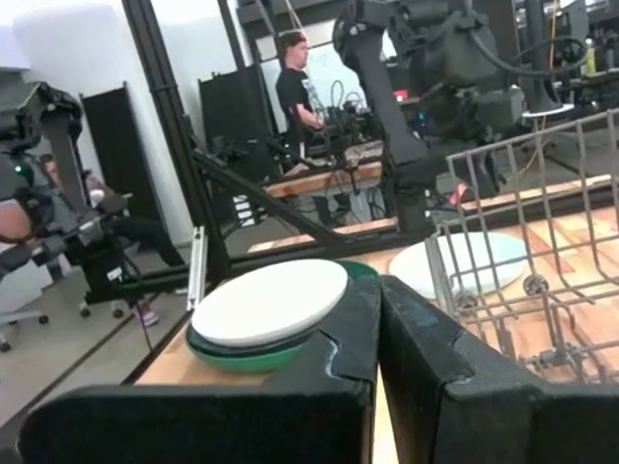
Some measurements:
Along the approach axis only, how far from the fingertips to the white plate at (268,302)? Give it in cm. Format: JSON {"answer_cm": 35.8}
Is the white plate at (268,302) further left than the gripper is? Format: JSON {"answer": true}
